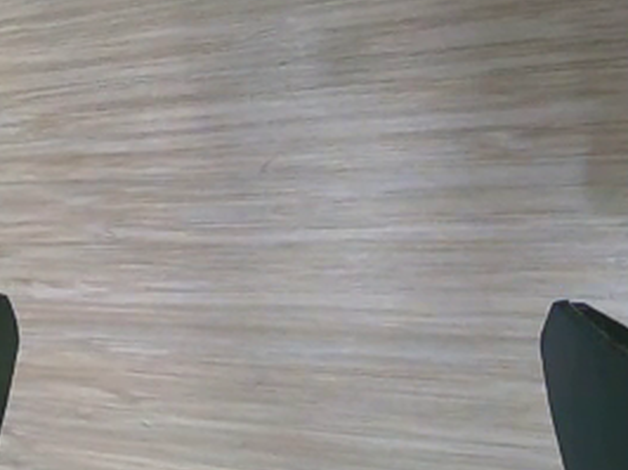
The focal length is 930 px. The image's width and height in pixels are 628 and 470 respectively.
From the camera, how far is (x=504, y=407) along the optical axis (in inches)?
7.86

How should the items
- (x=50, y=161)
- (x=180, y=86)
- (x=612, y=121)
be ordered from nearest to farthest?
1. (x=612, y=121)
2. (x=180, y=86)
3. (x=50, y=161)

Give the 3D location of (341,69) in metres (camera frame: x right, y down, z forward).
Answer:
(0.005, -0.032, 0.179)

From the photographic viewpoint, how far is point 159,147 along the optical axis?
205 millimetres

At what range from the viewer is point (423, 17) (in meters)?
0.167

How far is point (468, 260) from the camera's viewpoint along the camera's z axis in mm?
187

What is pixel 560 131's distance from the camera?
16.7 centimetres

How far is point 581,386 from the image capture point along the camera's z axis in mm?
132

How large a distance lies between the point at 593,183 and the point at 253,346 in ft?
0.298

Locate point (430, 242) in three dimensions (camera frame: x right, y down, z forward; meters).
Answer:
(0.024, 0.001, 0.188)

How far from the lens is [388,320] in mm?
201

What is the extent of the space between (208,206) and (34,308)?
0.071 metres

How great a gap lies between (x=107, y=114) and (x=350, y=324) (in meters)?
0.072

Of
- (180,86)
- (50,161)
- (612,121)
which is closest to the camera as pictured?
(612,121)

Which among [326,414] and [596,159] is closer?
[596,159]

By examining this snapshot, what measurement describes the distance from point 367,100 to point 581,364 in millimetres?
71

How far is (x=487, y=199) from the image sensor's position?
179 millimetres

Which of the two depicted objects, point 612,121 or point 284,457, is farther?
point 284,457

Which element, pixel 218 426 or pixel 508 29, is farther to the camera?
pixel 218 426

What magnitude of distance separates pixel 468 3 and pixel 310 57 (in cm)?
3.4

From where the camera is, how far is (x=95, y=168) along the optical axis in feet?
0.709

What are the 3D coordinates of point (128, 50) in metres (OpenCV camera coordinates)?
(-0.040, -0.040, 0.197)

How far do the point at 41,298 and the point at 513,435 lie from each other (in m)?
0.126
